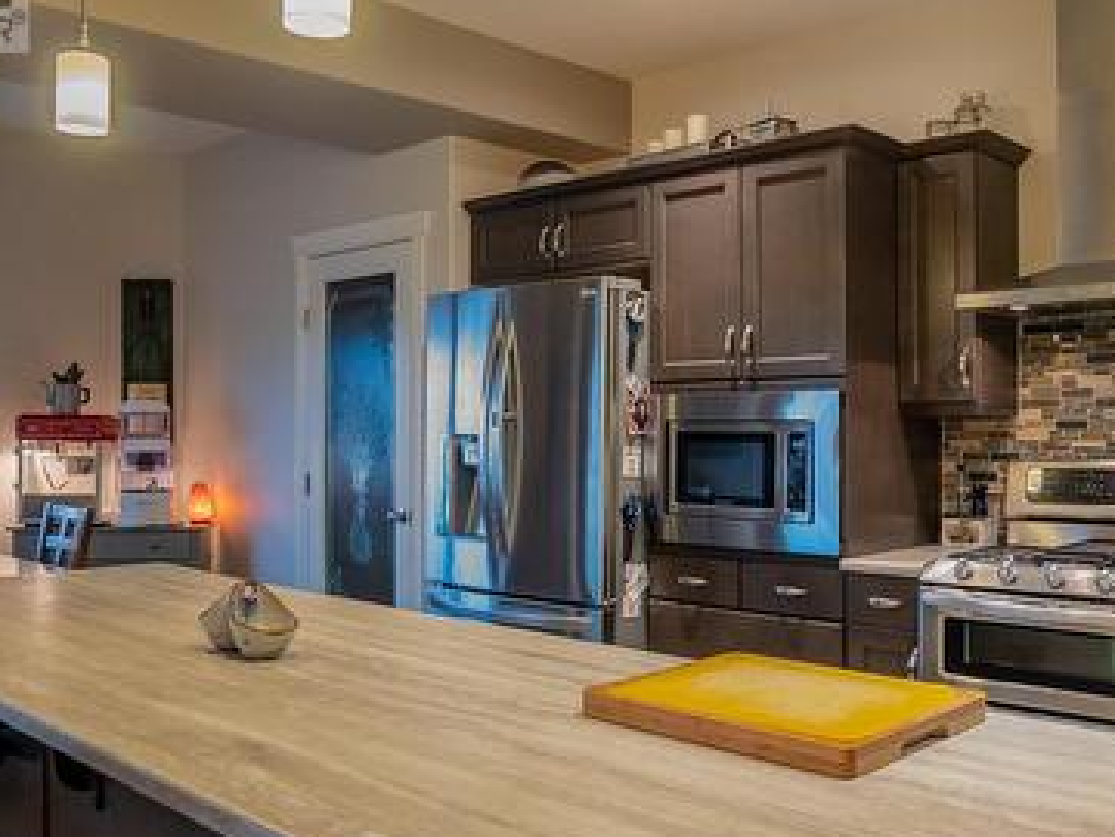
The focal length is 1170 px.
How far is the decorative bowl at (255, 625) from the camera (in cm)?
179.6
